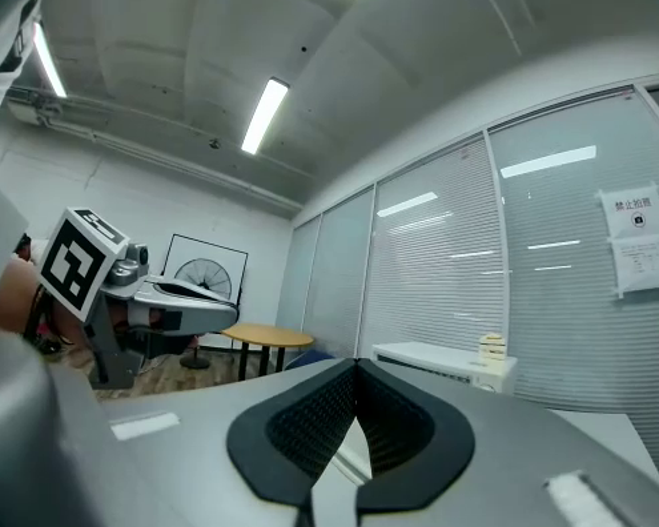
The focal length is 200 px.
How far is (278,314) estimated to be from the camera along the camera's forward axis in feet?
10.780

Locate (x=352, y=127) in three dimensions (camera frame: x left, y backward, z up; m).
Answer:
(-0.273, -2.516, 1.936)

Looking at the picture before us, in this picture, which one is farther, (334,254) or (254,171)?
(254,171)

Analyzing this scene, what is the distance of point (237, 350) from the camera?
306.9 cm

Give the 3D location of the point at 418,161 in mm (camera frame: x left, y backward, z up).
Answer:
(-709, -1432, 842)

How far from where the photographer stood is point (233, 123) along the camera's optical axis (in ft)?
9.113

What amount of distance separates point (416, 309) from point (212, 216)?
3.457m

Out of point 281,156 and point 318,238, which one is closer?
point 318,238

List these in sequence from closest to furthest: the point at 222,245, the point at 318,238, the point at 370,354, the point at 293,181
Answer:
the point at 370,354, the point at 318,238, the point at 222,245, the point at 293,181

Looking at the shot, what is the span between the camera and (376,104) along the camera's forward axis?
2082 millimetres

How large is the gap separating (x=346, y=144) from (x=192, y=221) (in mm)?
2757

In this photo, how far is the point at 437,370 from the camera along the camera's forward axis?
42.7 centimetres

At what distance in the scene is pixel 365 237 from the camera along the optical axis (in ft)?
5.976

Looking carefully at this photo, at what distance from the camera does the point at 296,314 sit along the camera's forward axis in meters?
2.683

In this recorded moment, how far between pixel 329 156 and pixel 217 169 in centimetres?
196.4

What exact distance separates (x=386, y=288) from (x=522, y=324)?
0.929 metres

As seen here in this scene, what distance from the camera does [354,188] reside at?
2.189m

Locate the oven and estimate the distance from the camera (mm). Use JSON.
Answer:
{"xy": [445, 358], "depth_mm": 471}
